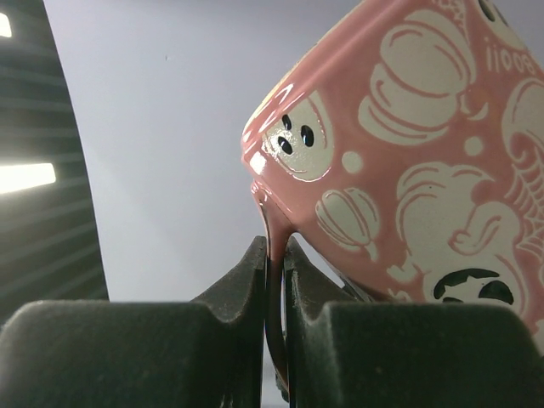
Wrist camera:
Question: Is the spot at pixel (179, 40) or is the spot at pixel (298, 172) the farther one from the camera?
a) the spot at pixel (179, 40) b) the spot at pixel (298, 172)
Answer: a

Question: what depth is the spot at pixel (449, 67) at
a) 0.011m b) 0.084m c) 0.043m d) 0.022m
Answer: b

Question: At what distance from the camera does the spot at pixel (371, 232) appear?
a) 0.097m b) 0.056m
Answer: a

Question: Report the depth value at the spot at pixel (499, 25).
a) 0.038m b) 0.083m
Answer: b

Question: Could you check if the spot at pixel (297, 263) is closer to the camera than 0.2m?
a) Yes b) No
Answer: a

